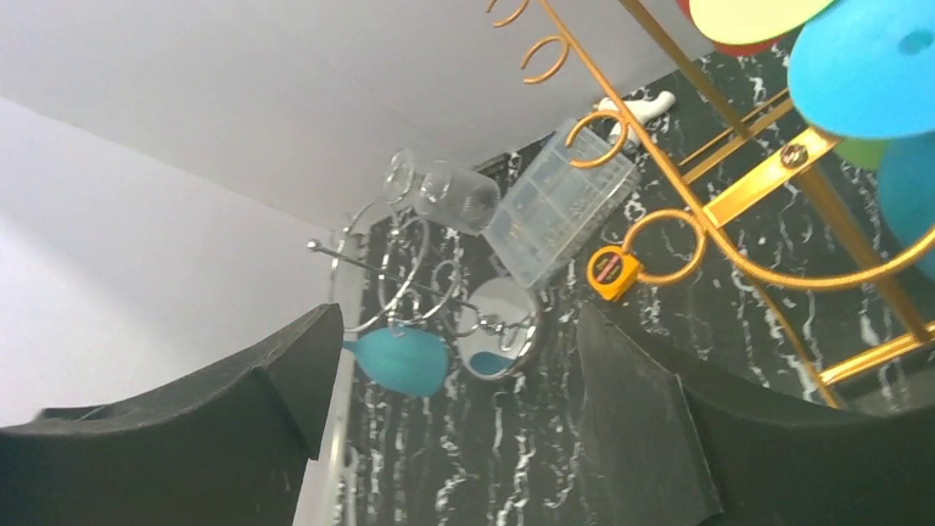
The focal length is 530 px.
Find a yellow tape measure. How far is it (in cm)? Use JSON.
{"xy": [614, 267], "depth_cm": 60.6}
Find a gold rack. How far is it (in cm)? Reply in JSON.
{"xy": [789, 164], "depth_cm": 19.7}
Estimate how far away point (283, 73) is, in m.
0.708
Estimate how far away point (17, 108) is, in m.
0.770
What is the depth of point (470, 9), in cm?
60.4
